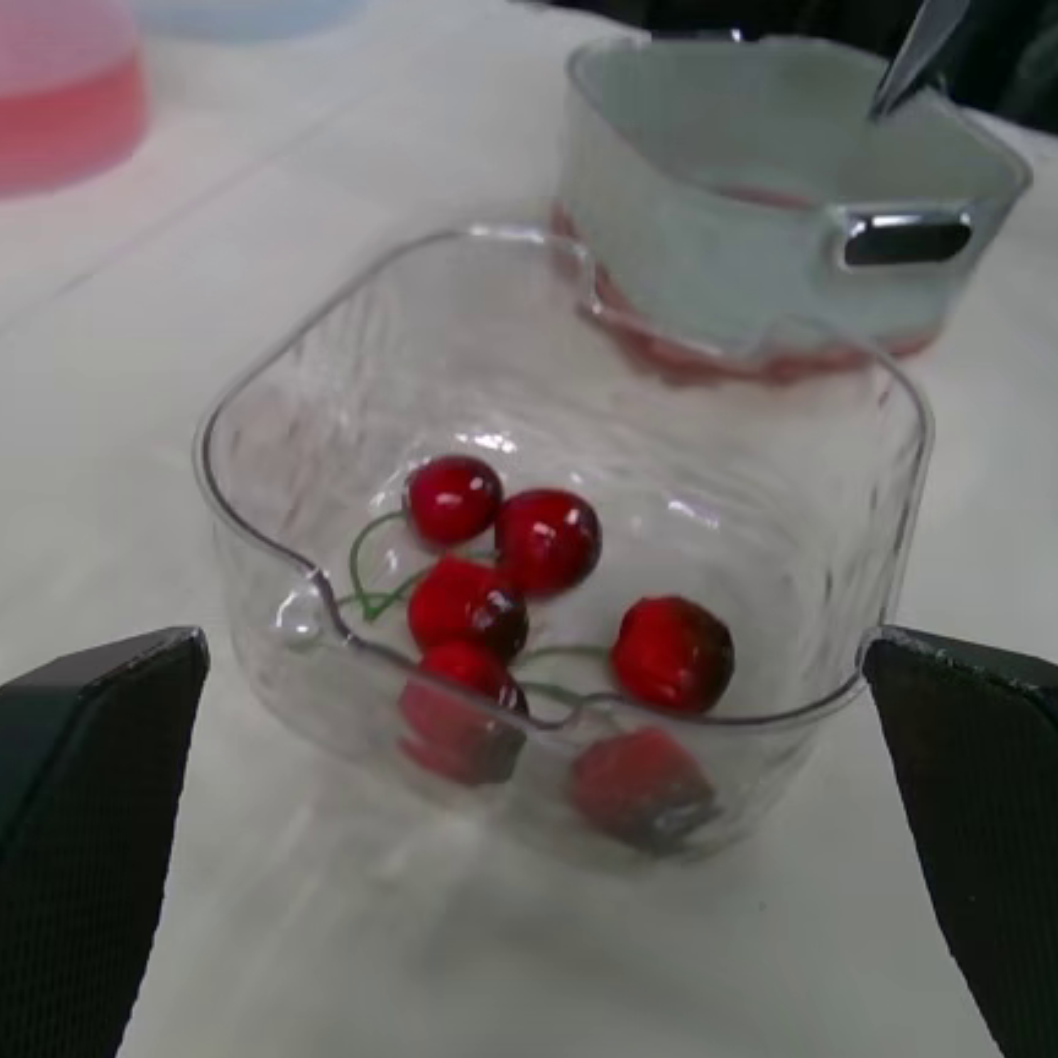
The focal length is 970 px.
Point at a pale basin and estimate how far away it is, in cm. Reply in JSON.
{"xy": [713, 231], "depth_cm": 31.8}
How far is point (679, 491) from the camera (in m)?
0.320
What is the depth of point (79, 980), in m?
0.069
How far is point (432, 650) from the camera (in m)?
0.248
